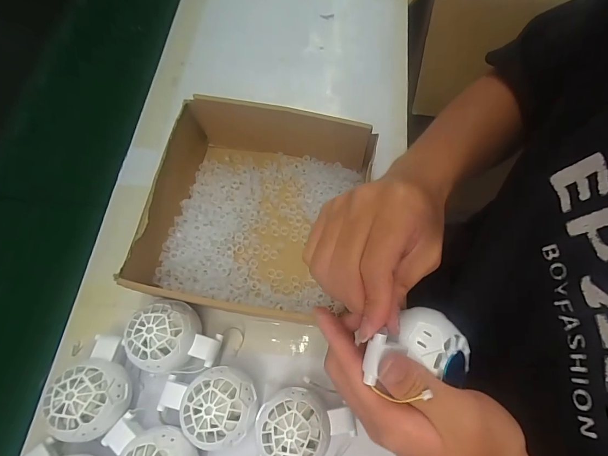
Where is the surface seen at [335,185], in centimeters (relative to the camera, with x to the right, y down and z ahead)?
(3.6, -4.8, 39.8)

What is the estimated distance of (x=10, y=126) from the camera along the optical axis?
475 mm

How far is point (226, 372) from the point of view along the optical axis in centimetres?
31.1

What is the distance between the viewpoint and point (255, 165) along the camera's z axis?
419 millimetres

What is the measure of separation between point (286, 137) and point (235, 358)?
24.0 cm

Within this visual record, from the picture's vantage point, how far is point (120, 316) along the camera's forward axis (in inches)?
14.43

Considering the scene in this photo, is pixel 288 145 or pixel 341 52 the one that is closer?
pixel 288 145

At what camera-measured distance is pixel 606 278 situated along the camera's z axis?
0.203m

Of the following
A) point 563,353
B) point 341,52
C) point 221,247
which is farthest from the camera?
point 341,52

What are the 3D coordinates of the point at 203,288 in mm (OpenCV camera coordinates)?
(-101, 61, 361)

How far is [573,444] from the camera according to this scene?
0.214m

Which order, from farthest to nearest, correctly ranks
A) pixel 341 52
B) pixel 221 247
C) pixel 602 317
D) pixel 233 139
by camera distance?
pixel 341 52
pixel 233 139
pixel 221 247
pixel 602 317

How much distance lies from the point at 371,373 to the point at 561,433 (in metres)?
0.145

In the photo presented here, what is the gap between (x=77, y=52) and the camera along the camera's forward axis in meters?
0.502

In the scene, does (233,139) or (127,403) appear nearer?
(127,403)

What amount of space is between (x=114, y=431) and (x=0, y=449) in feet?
0.596

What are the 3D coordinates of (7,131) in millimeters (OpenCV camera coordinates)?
(-375, -123, 473)

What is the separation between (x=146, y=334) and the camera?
305 millimetres

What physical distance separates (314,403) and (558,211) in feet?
0.787

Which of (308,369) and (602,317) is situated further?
(308,369)

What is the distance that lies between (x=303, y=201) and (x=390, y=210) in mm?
209

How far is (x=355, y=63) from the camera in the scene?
1.652 feet

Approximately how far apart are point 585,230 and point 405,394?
0.160 meters
